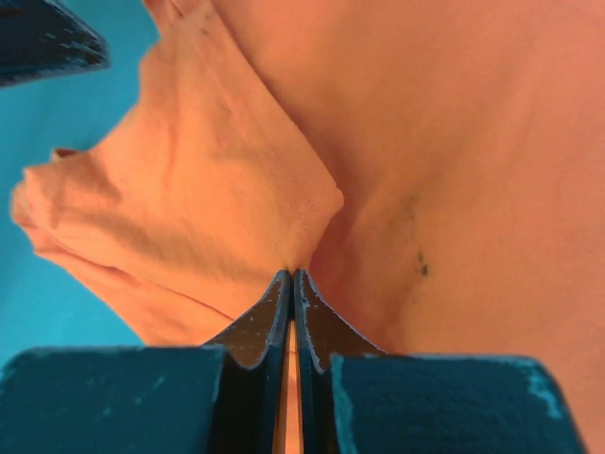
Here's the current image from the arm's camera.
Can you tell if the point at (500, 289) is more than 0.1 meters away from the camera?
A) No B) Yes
B) Yes

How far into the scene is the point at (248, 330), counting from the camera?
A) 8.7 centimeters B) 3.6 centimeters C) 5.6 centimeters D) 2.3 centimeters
A) 8.7 centimeters

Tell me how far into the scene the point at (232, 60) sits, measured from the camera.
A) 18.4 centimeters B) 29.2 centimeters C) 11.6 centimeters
A) 18.4 centimeters

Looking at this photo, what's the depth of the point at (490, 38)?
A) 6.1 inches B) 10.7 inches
A) 6.1 inches

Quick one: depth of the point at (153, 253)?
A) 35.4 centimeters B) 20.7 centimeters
B) 20.7 centimeters

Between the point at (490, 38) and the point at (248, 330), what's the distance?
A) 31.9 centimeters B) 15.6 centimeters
B) 15.6 centimeters

